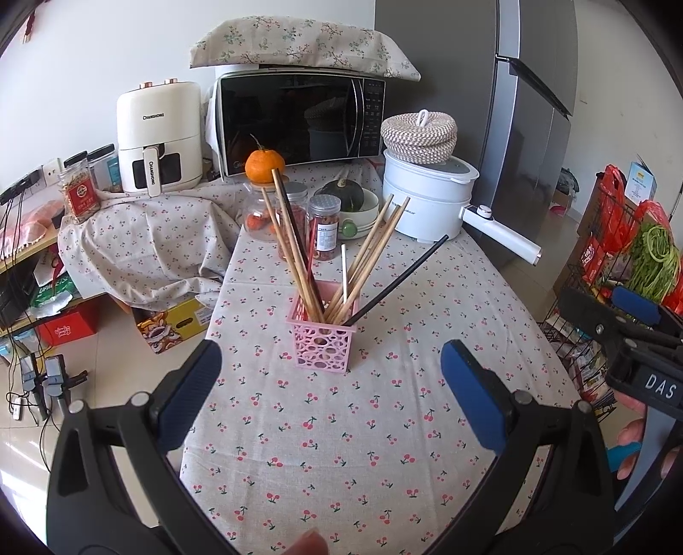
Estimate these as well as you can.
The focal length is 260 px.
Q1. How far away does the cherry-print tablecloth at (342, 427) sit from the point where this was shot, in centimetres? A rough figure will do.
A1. The camera is 27 cm from the cherry-print tablecloth at (342, 427).

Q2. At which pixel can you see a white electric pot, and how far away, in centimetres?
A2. (427, 201), 52 cm

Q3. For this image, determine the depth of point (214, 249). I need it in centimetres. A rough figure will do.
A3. Somewhere near 63 cm.

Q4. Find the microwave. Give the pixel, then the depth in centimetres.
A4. (299, 122), 58 cm

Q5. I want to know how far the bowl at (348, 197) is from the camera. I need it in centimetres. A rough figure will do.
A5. It's 55 cm away.

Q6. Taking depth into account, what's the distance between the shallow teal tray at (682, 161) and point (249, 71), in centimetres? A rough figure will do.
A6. I'd need a view that shows the shallow teal tray, and this one doesn't.

